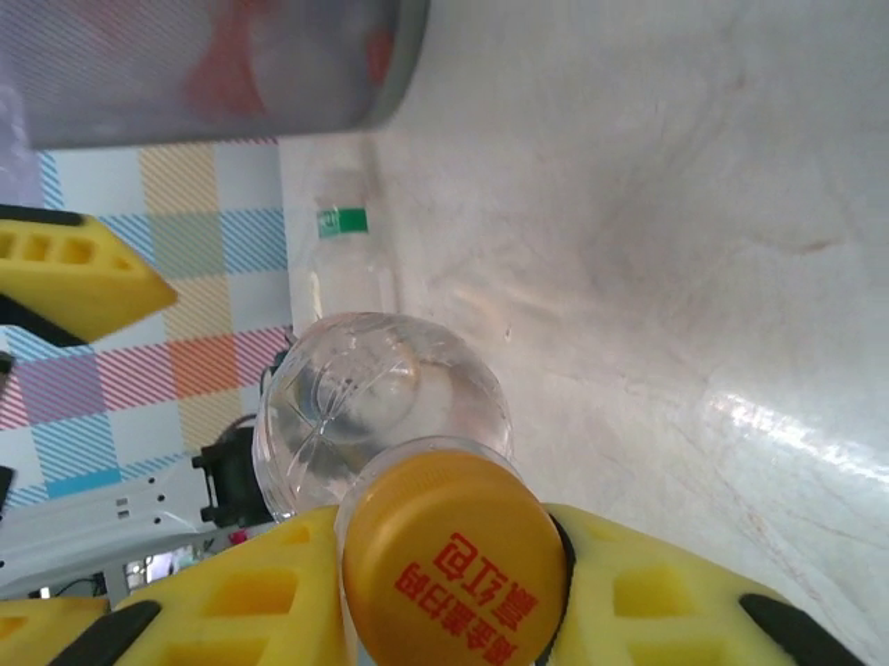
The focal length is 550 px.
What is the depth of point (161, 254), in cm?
70.8
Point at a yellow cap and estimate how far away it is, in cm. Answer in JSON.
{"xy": [454, 576], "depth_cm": 6.9}
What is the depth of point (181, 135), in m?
0.34
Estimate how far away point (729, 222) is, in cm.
17.2
